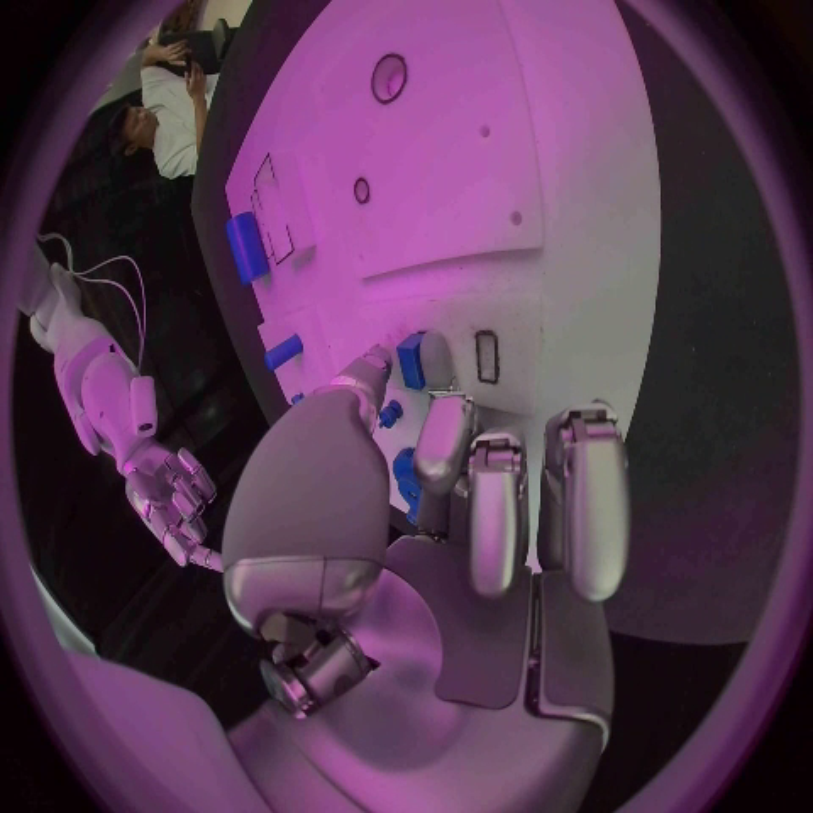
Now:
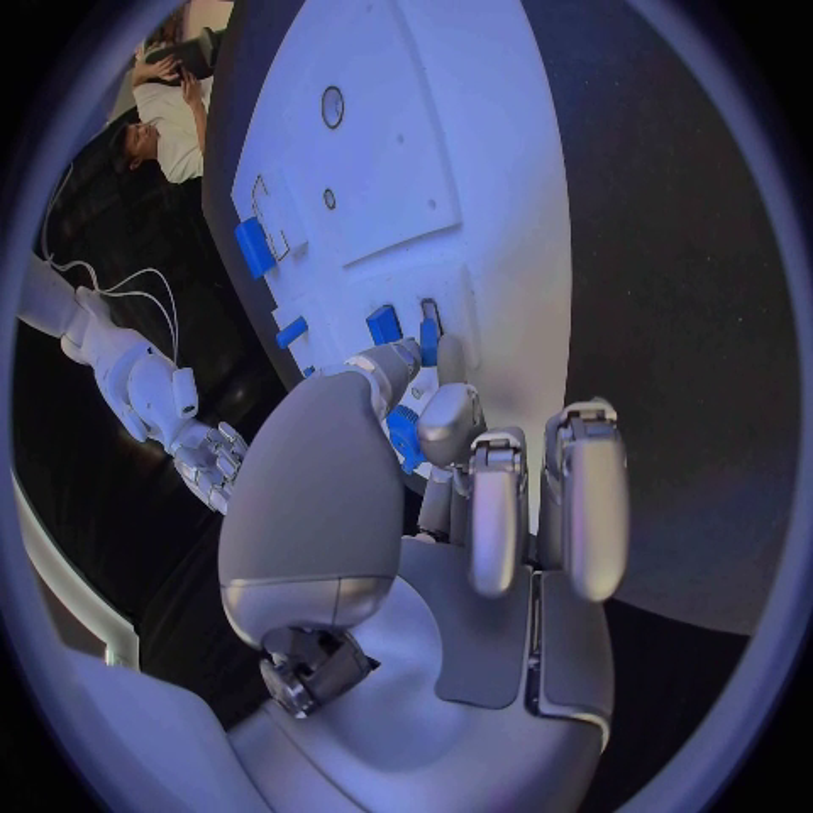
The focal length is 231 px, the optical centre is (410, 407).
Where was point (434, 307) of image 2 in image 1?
[493, 341]
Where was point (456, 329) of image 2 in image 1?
[515, 370]
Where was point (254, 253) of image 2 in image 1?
[246, 254]
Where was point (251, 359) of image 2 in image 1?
[226, 378]
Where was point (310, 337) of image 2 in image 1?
[304, 361]
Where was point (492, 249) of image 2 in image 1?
[572, 285]
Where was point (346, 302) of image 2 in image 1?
[359, 323]
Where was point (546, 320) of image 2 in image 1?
[616, 370]
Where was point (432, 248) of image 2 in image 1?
[498, 270]
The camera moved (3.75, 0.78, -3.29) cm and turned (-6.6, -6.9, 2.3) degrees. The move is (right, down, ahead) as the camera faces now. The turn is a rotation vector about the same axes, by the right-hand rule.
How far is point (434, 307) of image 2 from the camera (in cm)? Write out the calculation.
In image 1: (493, 341)
Lens distortion: too large to triangulate
Depth by eye ≈ 13.1 cm
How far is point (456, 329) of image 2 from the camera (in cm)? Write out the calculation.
In image 1: (515, 370)
Lens distortion: too large to triangulate
Depth by eye ≈ 13.2 cm
